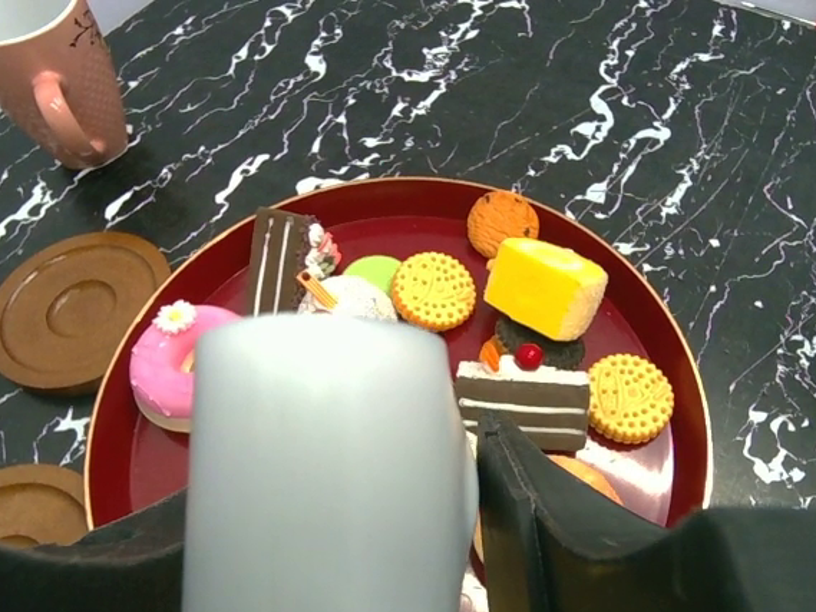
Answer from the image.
Turn the picture a quarter turn counterclockwise: would the yellow cake @ (547, 283) be above or below the pinkish cup @ (39, 72)?
=> above
Which is safer from a crop that removes the top part of the photo, the yellow cake @ (547, 283) or the pinkish cup @ (39, 72)?
=> the yellow cake
If a waterline drawn on the image rose steadily from its bottom edge, which of the yellow cake @ (547, 283) or the pinkish cup @ (39, 72) would it reach first?
=> the yellow cake
To shift a digital zoom from framing the yellow cake @ (547, 283) to framing the pinkish cup @ (39, 72), which horizontal direction must the view pan in the image, right or left?
=> left
